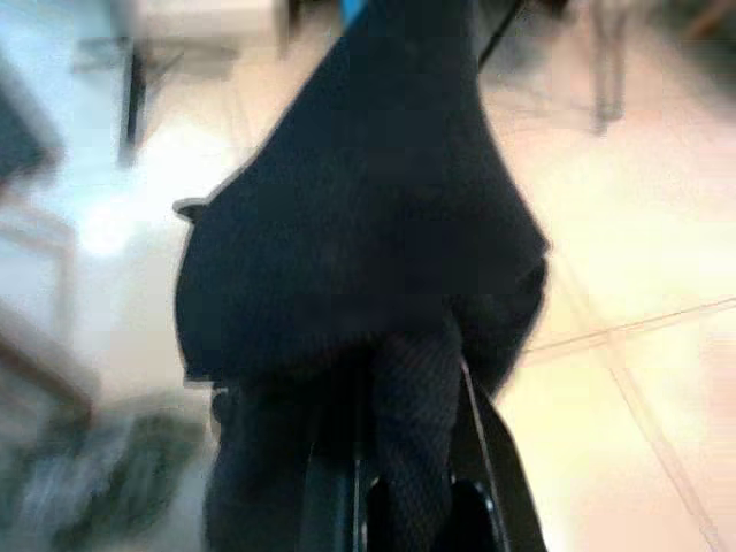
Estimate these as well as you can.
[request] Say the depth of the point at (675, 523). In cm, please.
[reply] 73 centimetres.
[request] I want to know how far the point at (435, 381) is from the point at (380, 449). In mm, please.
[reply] 12 millimetres.
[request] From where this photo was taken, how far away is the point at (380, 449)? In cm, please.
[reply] 6 centimetres.
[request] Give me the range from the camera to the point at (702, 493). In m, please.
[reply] 0.75 metres.
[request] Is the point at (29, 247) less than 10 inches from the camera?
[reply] No.
